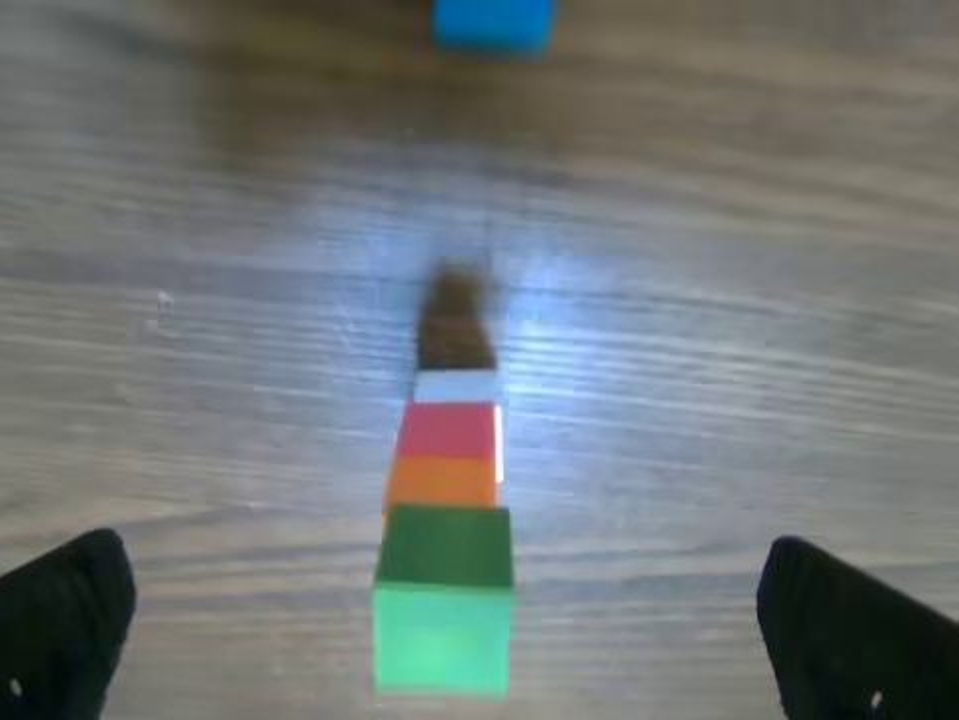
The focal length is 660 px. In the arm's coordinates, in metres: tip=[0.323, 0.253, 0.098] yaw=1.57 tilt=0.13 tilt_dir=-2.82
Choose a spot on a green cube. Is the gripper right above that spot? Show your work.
Green cube: at (442, 579)
Spot straight below the gripper: (463, 329)
Gap right in the picture ≈ -0.001 m
Gap up in the picture ≈ -0.020 m
Picture right, in the arm's axes = (cos(yaw), sin(yaw)) = (cos(1.57), sin(1.57)) = (0.001, 1.000)
Picture up, in the arm's axes = (-sin(yaw), cos(yaw)) = (-1.000, 0.001)
Move = gap right × picture right + gap up × picture up = -0.001 × (0.001, 1.000) + (-0.020) × (-1.000, 0.001) = (0.020, -0.001) m
New position = tip + move = (0.323, 0.253) + (0.020, -0.001) = (0.343, 0.252) m
Length of the move = √(0.020² + (-0.001)²) = 0.02002 m
Lined up (within 0.02 m)? 0.02002 ≥ 0.02, so no
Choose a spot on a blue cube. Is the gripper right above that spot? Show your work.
Blue cube: at (492, 31)
Spot straight below the gripper: (463, 329)
Gap right in the picture ≈ 0.005 m
Gap up in the picture ≈ 0.081 m
Picture right, in the arm's axes = (cos(yaw), sin(yaw)) = (cos(1.57), sin(1.57)) = (0.001, 1.000)
Picture up, in the arm's axes = (-sin(yaw), cos(yaw)) = (-1.000, 0.001)
Move = gap right × picture right + gap up × picture up = 0.005 × (0.001, 1.000) + 0.081 × (-1.000, 0.001) = (-0.081, 0.005) m
New position = tip + move = (0.323, 0.253) + (-0.081, 0.005) = (0.242, 0.258) m
Length of the move = √((-0.081)² + 0.005²) = 0.081 m
Lined up (within 0.02 m)? 0.081 ≥ 0.02, so no
